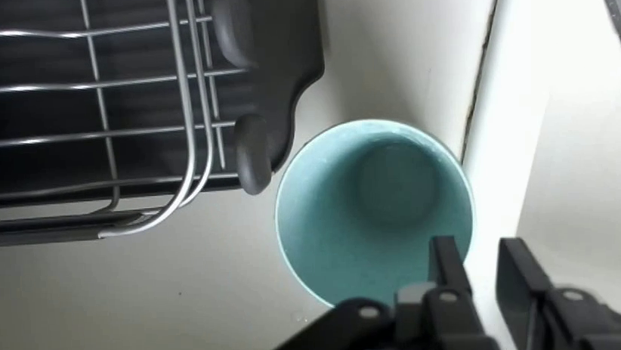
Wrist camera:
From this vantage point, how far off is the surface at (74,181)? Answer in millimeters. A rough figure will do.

379

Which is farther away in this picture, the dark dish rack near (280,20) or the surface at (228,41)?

dark dish rack near (280,20)

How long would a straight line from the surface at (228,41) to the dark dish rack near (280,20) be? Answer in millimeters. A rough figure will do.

114

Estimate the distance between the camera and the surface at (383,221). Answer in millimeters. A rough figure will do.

369

